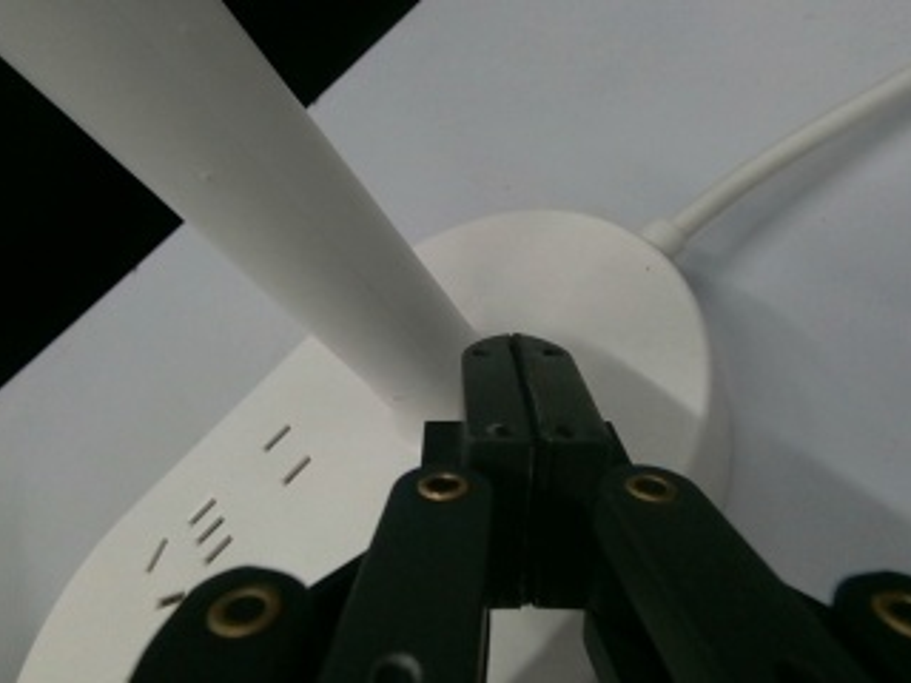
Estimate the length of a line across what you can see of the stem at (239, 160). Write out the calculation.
True span ≈ 2.2 cm
Edge pixels: (186, 220), (294, 99)
Span in the image = √((294 - 186)² + (220 - 99)²) = 162 px
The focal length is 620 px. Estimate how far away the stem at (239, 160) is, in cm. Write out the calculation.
Depth = focal length · true span / span in the image = 620 · 2.2 / 162 = 8.4 cm
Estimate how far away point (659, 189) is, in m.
0.179
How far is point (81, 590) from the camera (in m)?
0.151
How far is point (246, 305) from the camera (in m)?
0.249
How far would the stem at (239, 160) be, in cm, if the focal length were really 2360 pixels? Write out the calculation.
Depth = focal length · true span / span in the image = 2360 · 2.2 / 162 = 32.0 cm
